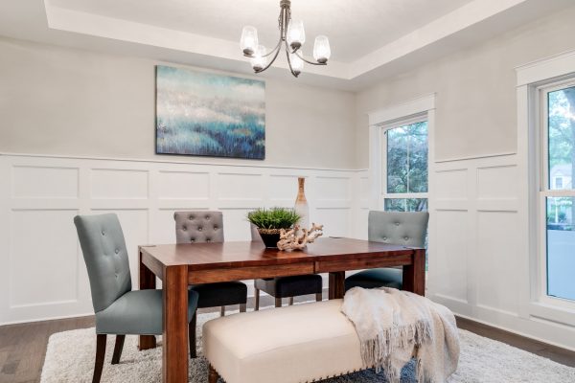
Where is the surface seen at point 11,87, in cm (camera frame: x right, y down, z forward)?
(-245, -92, 350)

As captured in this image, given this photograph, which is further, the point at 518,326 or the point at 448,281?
the point at 448,281

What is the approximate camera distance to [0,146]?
136 inches

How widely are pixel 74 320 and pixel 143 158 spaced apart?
1.63 m

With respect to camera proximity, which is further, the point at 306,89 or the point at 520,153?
the point at 306,89

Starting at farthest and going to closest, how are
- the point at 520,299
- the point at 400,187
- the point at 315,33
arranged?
the point at 400,187 > the point at 315,33 > the point at 520,299

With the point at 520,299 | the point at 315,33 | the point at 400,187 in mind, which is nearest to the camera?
the point at 520,299

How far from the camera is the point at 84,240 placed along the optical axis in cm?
203

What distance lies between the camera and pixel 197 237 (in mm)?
3219

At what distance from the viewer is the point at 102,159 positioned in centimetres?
382

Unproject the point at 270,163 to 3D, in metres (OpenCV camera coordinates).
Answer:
(-0.20, -0.33, 4.66)

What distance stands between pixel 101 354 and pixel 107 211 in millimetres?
1987

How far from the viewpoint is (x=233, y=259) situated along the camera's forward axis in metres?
2.09

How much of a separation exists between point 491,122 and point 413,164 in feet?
3.65

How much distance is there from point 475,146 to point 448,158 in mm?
314

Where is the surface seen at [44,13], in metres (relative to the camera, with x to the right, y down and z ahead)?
(-1.90, -1.39, 3.08)

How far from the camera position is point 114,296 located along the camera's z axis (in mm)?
2170

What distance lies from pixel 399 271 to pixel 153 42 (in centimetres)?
303

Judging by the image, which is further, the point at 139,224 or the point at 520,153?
the point at 139,224

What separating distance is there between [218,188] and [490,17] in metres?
2.97

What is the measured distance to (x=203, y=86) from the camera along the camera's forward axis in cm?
423

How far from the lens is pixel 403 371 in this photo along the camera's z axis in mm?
2438

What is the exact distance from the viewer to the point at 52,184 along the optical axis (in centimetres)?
364
